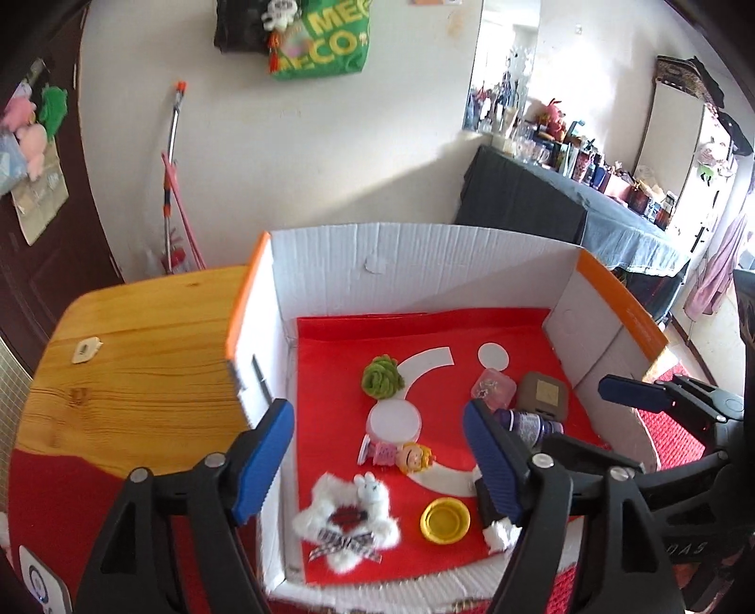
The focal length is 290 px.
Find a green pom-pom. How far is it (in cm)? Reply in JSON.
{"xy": [381, 377], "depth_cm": 21.5}
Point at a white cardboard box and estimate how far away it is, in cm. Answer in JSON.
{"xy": [424, 255], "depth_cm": 22.9}
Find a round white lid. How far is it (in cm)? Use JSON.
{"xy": [394, 420], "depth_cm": 20.2}
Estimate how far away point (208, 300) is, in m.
0.30
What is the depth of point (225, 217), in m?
1.22
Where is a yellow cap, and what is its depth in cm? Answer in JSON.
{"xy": [445, 520], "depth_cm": 15.4}
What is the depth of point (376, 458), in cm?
18.1
